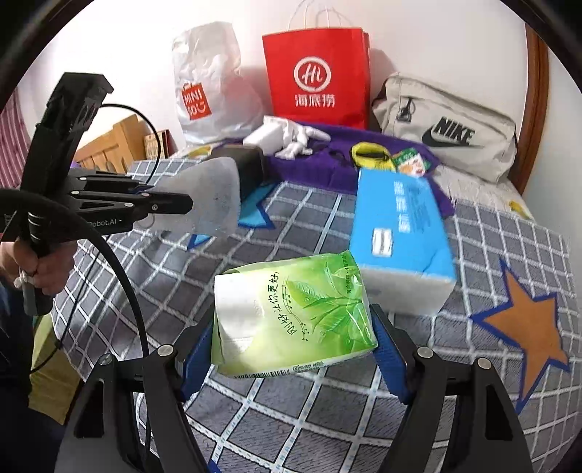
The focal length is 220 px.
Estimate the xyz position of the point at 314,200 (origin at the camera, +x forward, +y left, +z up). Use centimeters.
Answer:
(30.0, -2.6, 6.3)

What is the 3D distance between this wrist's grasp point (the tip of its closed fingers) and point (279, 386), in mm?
73

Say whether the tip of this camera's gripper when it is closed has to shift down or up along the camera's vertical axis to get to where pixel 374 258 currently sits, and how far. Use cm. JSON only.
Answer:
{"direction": "up", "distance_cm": 2.9}

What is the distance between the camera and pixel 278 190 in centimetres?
32.1

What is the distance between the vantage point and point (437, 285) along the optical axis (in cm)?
13.9

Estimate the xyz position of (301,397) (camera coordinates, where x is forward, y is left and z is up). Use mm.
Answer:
(139, -5, -111)

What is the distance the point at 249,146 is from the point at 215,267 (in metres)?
0.194

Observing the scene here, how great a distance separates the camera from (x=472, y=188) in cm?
31.4

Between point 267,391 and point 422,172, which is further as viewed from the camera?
point 422,172

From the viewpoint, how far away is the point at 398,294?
159 mm

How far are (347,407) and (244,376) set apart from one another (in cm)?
9.3

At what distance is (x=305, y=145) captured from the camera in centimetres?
41.3

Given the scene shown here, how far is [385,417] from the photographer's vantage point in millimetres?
115

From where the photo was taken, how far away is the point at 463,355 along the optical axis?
5.11 inches

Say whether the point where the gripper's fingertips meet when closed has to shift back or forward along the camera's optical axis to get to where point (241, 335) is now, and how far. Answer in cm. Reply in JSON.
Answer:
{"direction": "back", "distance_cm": 3.7}

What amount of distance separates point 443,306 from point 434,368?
14.2 centimetres

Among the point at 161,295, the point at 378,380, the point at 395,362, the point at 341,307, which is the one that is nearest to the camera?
the point at 395,362

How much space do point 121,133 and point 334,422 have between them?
114.2cm

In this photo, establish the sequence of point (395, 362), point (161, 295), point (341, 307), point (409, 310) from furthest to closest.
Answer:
point (161, 295) > point (409, 310) > point (341, 307) > point (395, 362)

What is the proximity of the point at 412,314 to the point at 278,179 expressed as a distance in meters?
0.268

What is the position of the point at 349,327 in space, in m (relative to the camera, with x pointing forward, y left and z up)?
(0.094, -0.024, -0.036)

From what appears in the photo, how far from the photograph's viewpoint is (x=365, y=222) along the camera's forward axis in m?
0.179

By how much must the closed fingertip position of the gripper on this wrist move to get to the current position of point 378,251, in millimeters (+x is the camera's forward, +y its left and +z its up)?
(25, -59, 33)

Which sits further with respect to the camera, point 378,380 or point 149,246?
point 149,246

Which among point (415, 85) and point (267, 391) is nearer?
point (267, 391)

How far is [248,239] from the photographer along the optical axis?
0.839ft

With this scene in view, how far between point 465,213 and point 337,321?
0.288m
